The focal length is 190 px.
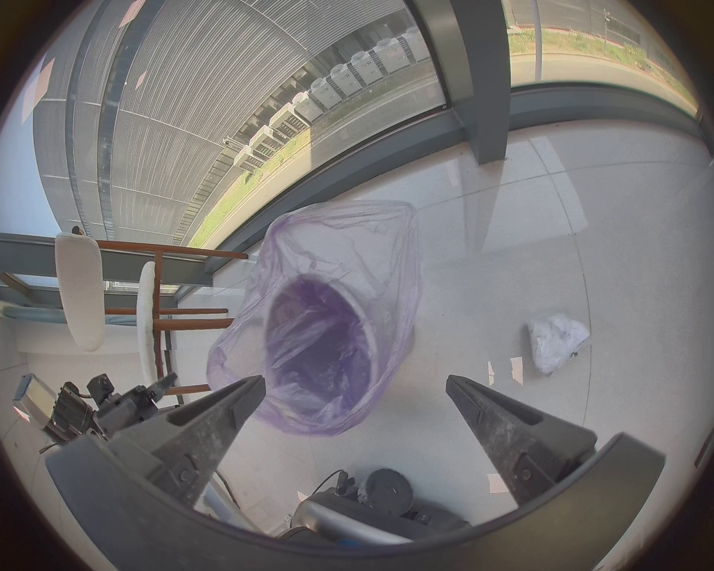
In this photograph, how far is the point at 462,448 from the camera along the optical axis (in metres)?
0.323

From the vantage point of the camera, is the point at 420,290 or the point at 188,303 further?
the point at 188,303

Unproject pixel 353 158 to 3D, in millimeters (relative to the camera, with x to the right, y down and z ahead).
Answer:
(-7, -339, 458)

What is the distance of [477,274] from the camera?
347 mm

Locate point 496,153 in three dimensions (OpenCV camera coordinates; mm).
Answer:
(294, -276, 295)

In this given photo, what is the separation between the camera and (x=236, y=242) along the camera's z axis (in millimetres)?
767

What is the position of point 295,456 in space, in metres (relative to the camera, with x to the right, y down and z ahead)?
(-0.251, 0.706, 0.613)

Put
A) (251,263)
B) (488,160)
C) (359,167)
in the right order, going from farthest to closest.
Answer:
(251,263), (359,167), (488,160)

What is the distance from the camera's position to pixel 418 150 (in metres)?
0.389

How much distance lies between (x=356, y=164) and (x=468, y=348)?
508 millimetres

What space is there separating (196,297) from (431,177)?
1.718 metres

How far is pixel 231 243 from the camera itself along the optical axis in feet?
2.621

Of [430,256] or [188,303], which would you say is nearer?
[430,256]

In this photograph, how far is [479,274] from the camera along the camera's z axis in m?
0.346

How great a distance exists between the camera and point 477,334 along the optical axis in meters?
0.341

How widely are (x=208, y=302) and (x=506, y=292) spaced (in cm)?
147.9

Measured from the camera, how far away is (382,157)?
1.357 ft

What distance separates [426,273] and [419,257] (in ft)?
0.130

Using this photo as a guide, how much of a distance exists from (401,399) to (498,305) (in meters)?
0.302

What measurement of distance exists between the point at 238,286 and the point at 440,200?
2.965 ft

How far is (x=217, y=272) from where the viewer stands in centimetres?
100.6

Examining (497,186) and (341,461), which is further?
(341,461)

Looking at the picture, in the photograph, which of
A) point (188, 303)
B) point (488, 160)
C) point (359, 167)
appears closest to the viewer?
point (488, 160)
